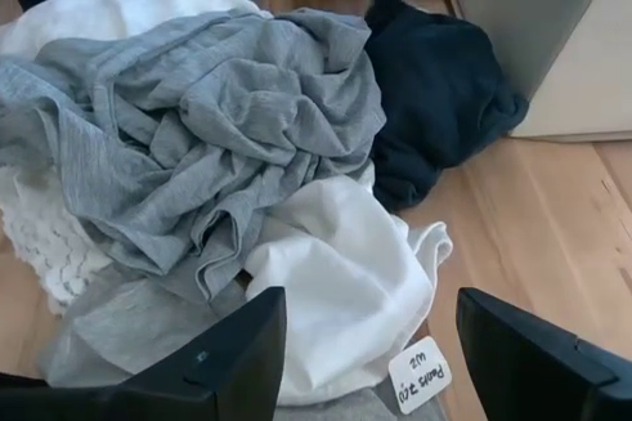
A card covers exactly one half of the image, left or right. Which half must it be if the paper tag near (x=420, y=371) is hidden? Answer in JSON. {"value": "right"}
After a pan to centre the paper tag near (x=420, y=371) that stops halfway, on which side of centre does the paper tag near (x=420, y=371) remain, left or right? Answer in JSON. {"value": "right"}
